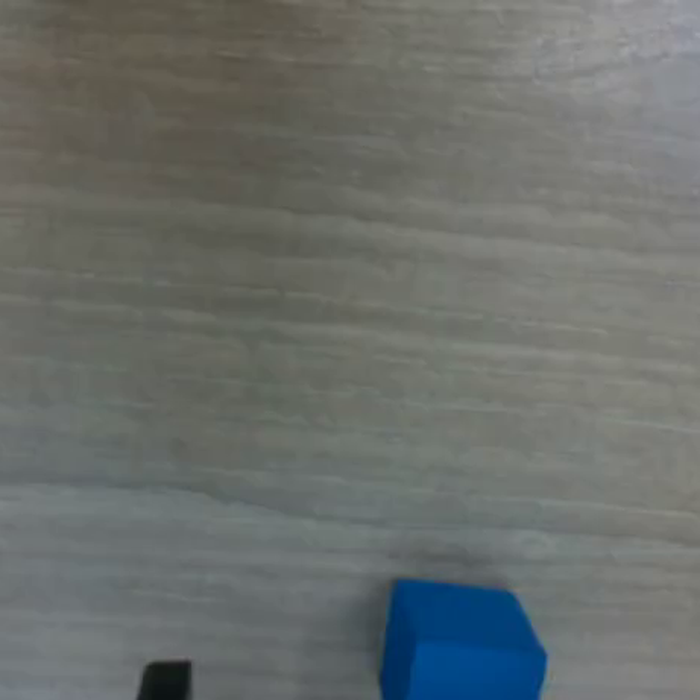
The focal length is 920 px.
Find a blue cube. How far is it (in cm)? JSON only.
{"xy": [465, 659], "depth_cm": 17.4}
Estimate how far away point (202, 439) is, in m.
0.189
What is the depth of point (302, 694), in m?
0.204
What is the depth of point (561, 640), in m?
0.202
